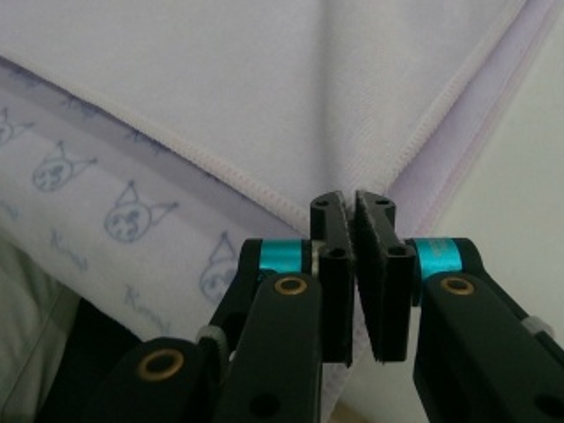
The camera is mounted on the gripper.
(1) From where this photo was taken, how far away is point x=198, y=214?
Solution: 13.9 centimeters
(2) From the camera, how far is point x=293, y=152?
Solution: 14.1 centimeters
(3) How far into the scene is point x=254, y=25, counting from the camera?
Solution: 18.9 centimeters
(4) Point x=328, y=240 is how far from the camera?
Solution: 8.1 centimeters
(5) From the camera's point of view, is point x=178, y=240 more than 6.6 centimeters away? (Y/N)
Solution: Y
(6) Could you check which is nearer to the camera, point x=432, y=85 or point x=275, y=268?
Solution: point x=275, y=268
